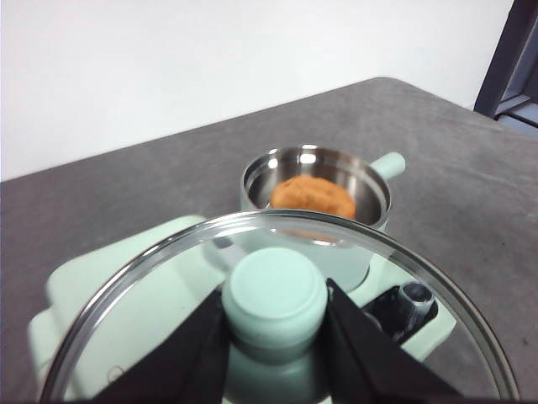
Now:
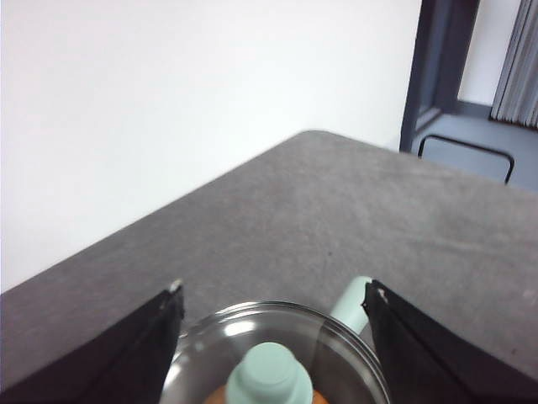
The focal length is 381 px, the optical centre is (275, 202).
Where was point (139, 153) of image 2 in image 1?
[246, 63]
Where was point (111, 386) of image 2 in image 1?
on the gripper
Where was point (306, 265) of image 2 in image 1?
hidden
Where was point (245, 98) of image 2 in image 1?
[333, 35]
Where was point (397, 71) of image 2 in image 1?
[481, 40]
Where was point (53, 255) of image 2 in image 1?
[176, 126]
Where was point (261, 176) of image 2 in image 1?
[334, 104]
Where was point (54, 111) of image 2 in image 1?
[198, 16]
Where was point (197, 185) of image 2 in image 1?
[281, 102]
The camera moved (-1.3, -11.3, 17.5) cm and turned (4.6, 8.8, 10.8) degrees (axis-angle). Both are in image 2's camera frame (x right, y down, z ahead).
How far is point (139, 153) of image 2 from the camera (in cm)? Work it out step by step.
Match in image 1: (246, 63)
Lens distortion: small
With the camera's turn undone = (246, 63) rotated by (-4.6, -8.8, -10.8) degrees = (165, 107)
Disparity in y = 107 - 153 = -46 px
Pixels from centre = 107 - 202 = -95 px
Depth = (focal length · move down - pixels from centre · move ahead) / disparity = (381 · (-11.3) - (-95) · 17.5) / (-46) = (-4305.3 - (-1662.5)) / (-46) = -2642.8 / (-46) = 57.5 cm
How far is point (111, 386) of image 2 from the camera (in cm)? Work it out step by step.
Match in image 1: it moves with the camera, so can't triangulate
Depth ≈ 7.9 cm
